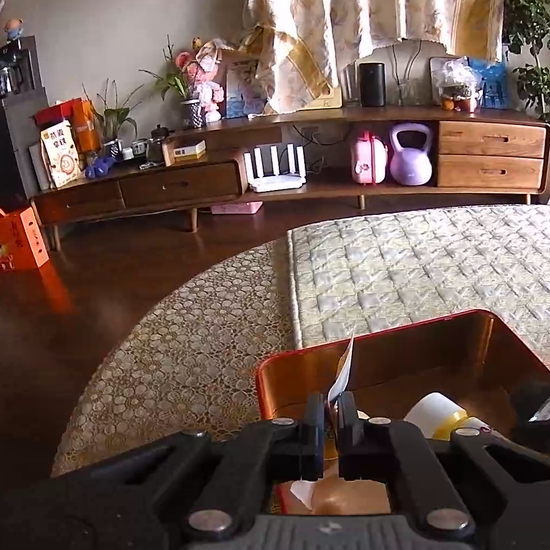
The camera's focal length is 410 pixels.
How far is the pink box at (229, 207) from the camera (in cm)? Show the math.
True span ≈ 24.9 cm
Opposite edges: (210, 207), (260, 207)
Span in the image = 260 − 210 = 50 px
Depth = focal length × true span / span in the image = 410 × 24.9 / 50 = 204.2 cm
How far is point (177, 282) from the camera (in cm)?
147.7
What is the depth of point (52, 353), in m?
1.176
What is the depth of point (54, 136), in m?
1.565
